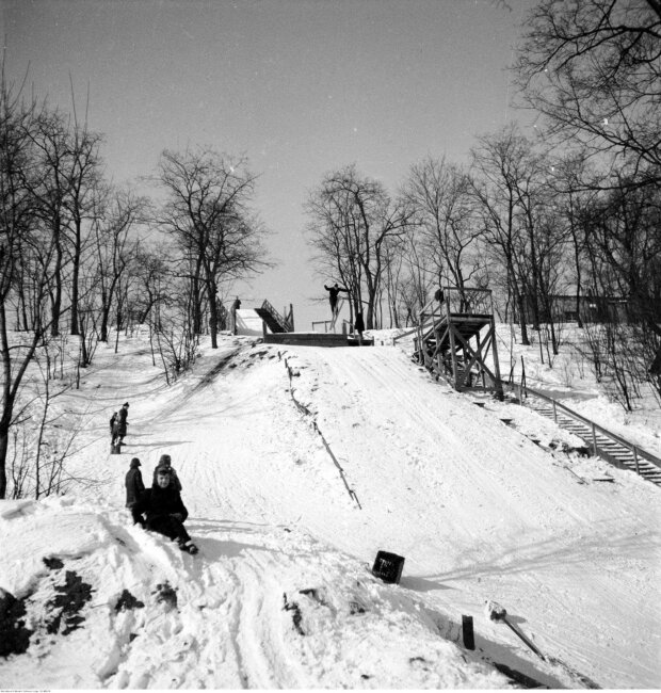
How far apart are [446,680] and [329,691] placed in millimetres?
1029

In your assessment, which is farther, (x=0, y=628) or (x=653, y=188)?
(x=653, y=188)

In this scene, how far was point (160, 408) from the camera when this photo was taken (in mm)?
18125

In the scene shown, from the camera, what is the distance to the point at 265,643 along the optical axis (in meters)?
4.26

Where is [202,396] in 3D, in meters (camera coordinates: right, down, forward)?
(-5.63, 2.17, 18.75)

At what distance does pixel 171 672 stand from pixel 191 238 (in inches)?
982

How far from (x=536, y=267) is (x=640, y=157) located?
22.1 m

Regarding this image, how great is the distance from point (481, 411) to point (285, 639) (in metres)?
12.2

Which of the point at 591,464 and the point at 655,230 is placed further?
the point at 591,464

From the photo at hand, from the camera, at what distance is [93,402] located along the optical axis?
1819 centimetres

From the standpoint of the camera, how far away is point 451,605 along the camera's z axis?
632 centimetres

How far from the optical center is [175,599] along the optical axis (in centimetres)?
469

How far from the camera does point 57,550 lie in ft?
16.6

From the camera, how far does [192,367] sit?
857 inches

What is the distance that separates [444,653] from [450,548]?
4.55 m

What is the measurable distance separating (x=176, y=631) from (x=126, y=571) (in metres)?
1.10

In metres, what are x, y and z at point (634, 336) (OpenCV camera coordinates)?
(11.14, -0.37, 15.66)

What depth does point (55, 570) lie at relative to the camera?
4.81 meters

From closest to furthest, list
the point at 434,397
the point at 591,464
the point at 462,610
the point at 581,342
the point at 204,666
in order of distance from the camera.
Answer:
the point at 204,666 < the point at 462,610 < the point at 591,464 < the point at 434,397 < the point at 581,342

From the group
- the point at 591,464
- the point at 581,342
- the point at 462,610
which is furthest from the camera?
the point at 581,342

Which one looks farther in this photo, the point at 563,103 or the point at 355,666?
the point at 563,103

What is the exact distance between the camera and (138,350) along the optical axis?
26.0 metres

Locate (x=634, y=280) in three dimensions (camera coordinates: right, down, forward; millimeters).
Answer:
(8763, -1888, 12320)
